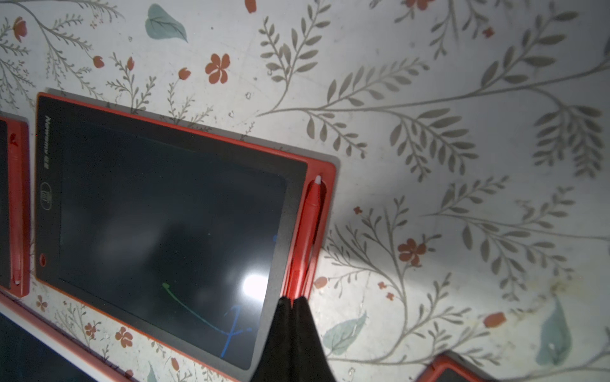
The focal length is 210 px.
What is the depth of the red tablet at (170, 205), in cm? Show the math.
Real size ~ 14.2 cm
Edges: (140, 332), (189, 129)
Size in pixels = sqrt((189 - 140)**2 + (332 - 129)**2) = 209 px
Distance from the camera = focal length * real size / size in pixels = 210 * 14.2 / 209 = 14.3 cm
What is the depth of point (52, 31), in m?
0.15
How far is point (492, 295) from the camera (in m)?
0.10
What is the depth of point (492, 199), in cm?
9.9
